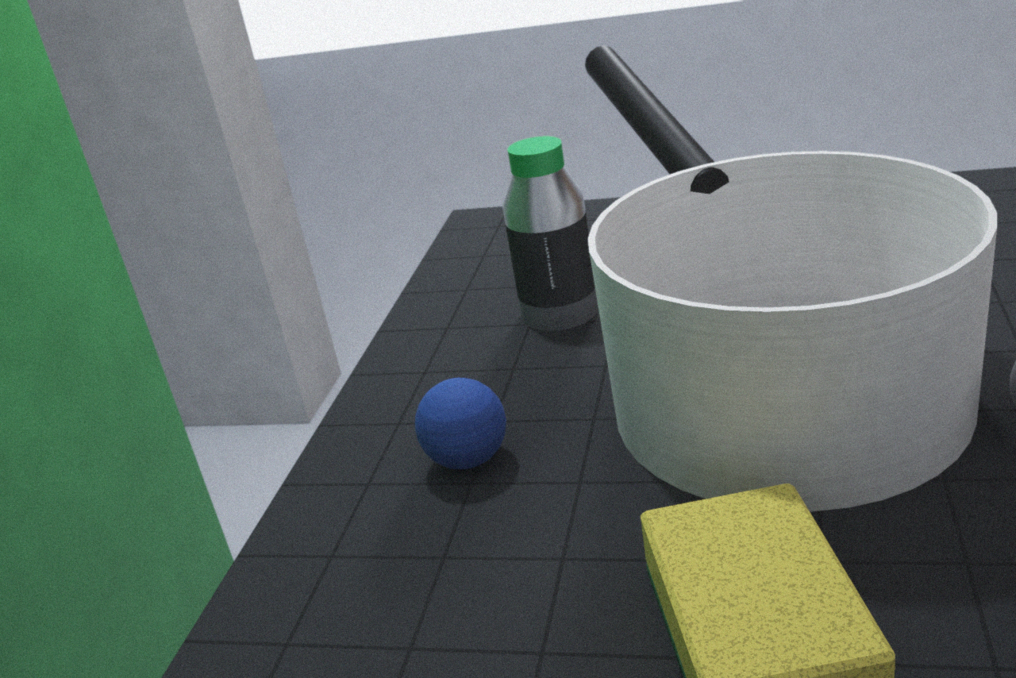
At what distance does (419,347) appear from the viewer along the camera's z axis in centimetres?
60.1

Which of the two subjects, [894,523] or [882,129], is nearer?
[894,523]

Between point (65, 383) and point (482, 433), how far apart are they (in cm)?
48.7

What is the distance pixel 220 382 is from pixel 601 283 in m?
1.716

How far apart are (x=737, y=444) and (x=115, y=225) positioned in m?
1.717

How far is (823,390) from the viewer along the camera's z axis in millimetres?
390

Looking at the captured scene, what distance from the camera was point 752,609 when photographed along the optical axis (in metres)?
0.336

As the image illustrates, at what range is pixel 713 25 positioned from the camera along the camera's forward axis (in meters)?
4.445

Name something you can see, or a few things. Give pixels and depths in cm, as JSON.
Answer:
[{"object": "ball", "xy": [460, 423], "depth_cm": 46.0}]

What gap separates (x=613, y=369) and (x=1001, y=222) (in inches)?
12.30

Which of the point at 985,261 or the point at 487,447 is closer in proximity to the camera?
the point at 985,261

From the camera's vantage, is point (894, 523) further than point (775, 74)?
No

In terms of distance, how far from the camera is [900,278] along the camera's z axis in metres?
0.509

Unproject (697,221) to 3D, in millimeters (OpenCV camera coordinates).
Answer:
(98, -61, 529)

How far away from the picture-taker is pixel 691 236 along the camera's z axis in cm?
53.2

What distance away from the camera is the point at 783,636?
0.324 m

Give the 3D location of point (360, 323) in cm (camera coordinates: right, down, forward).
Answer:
(-34.6, -3.6, 241.2)

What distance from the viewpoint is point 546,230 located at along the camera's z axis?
56.3 cm
